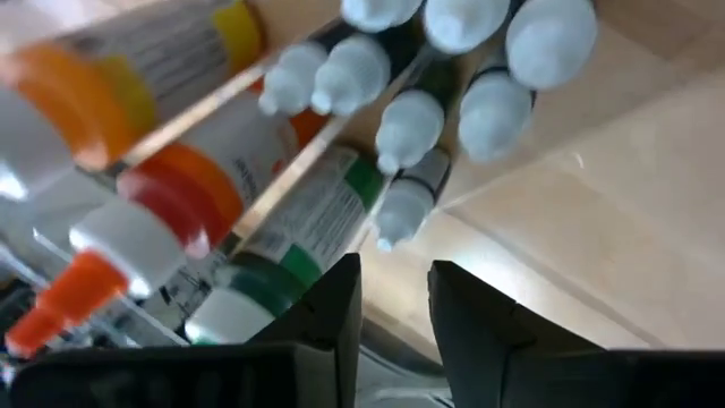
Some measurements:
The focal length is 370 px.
Q: Subtracting the camera distance of the white-capped bottle at (416, 187) from that of the white cap at (552, 28), is the result negative or positive?
A: negative
Q: Which side of the yellow bottle at (96, 83), right or left, should a spoon go if it must sit between the yellow bottle at (96, 83) and the white-capped bottle at (416, 187) in the picture?
A: right
Q: If this image had been mistakenly mirrored left-to-right, on which side of the yellow bottle at (96, 83) would the white-capped bottle at (416, 187) appear, left or right?
A: left
Q: Which of the white-capped bottle at (416, 187) or the yellow bottle at (96, 83) survives longer if the picture is cropped upward from its bottom?
A: the yellow bottle
